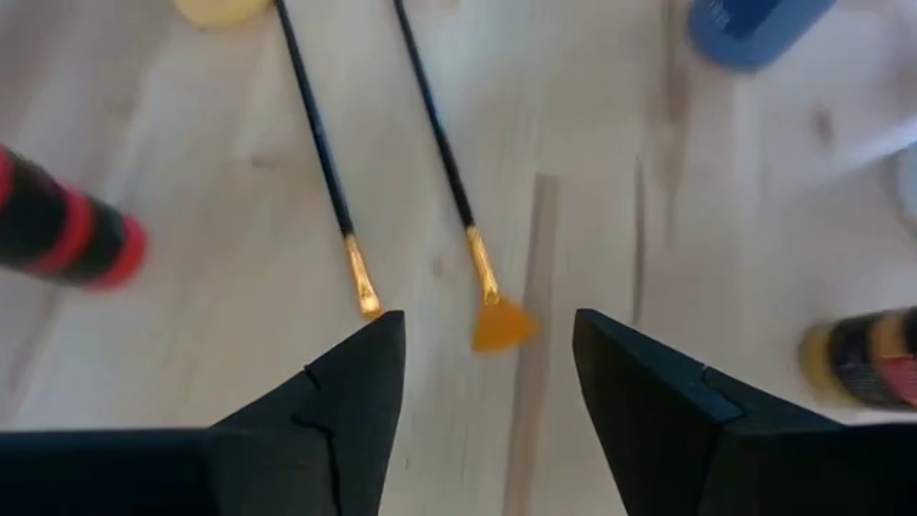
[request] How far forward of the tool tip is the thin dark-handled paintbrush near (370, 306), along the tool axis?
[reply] around 6.6 centimeters
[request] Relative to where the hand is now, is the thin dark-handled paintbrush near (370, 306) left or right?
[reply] left
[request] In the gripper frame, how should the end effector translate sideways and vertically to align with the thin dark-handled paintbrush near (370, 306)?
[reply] 4.4 centimeters to the left; 2.6 centimeters down
